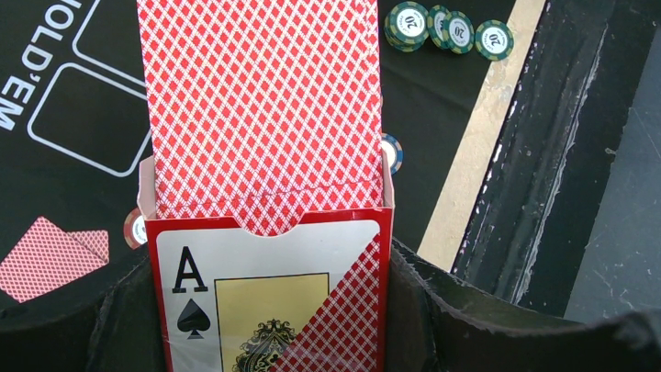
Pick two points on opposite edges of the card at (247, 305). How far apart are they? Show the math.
Real size ≈ 5.8 cm
Opposite edges: (164, 310), (377, 298)
Size in the image = √((377 − 164)² + (310 − 298)²) = 213 px
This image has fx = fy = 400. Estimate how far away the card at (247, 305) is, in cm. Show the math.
Depth = focal length × real size ÷ size in the image = 400 × 5.8 ÷ 213 = 10.9 cm
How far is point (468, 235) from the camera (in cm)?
35.6
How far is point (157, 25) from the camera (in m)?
0.108
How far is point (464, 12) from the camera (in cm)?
37.9
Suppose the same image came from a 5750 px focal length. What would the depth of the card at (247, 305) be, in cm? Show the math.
Depth = focal length × real size ÷ size in the image = 5750 × 5.8 ÷ 213 = 156.6 cm
